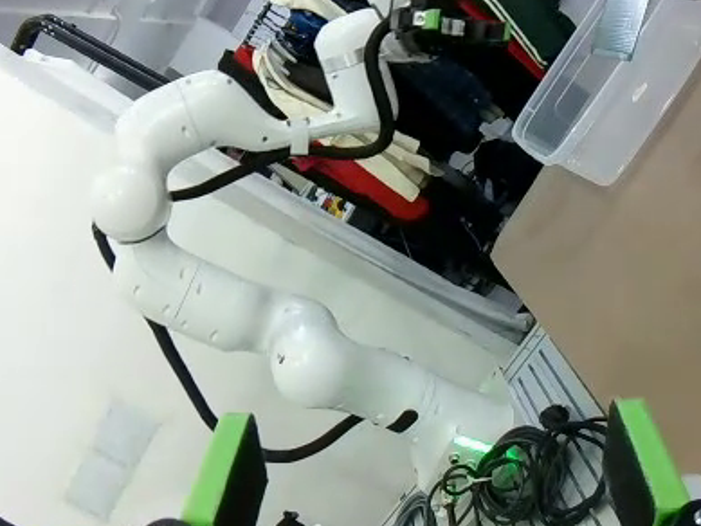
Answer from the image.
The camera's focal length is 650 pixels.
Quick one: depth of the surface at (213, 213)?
approx. 195.1 cm
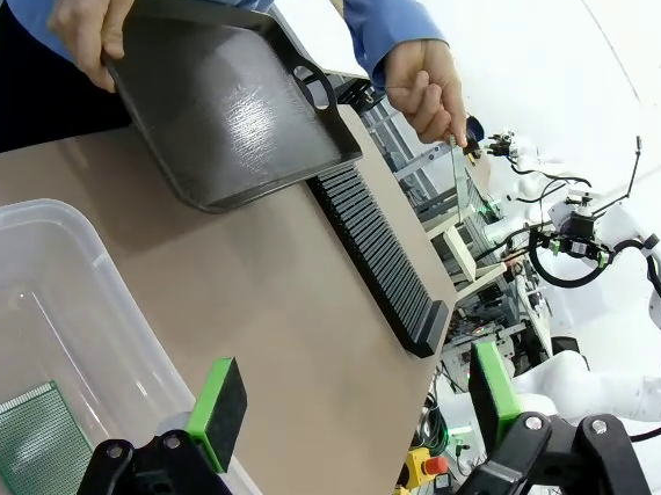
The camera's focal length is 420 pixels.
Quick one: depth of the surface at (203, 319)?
approx. 42.2 cm
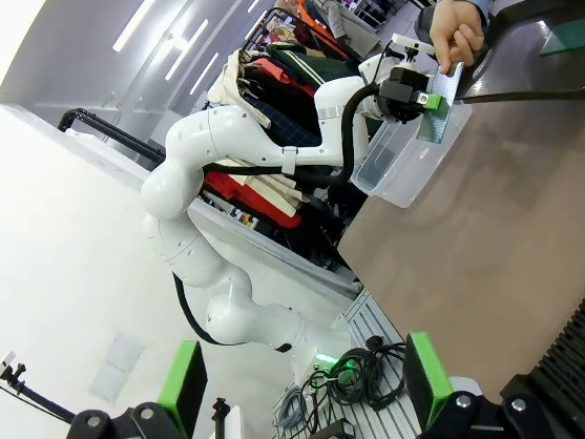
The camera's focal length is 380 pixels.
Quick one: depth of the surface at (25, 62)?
approx. 168.1 cm
